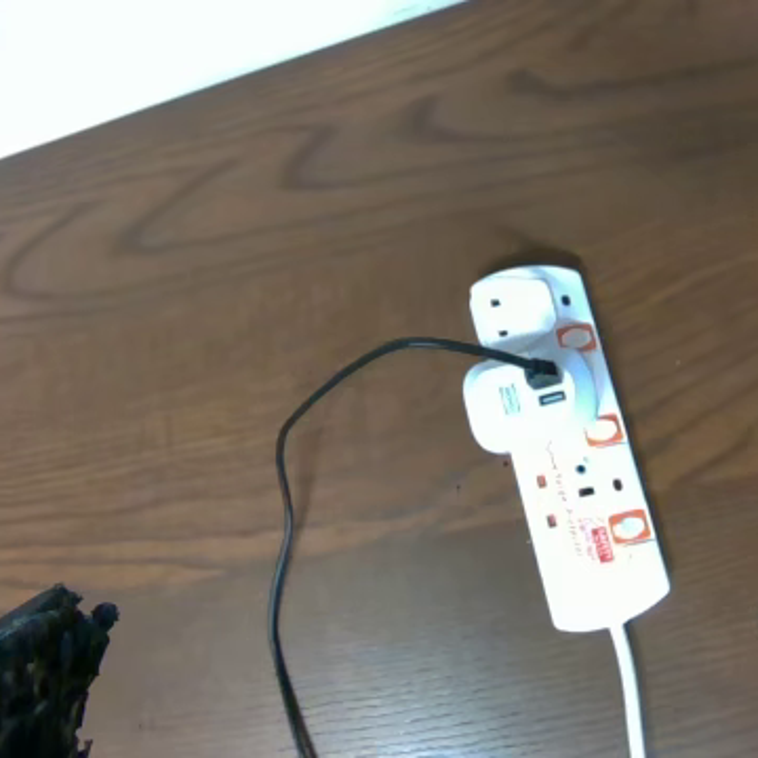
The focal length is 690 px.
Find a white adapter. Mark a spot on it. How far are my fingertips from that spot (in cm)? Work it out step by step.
Where the fingertips would meet: pixel (402, 626), depth ≈ 9.5 cm
White adapter: pixel (548, 420), depth ≈ 36.0 cm
Forward = object depth - fingertip depth = 36.0 - 9.5 = 26.5 cm
Right of the fingertips ≈ 7.6 cm
Down from the fingertips ≈ -1.2 cm
Total distance = √(forward² + right² + down²) = √(26.5² + 7.6² + (-1.2)²) = 27.6 cm
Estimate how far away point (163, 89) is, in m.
0.514
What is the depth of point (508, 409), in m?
0.364
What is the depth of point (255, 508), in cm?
44.8
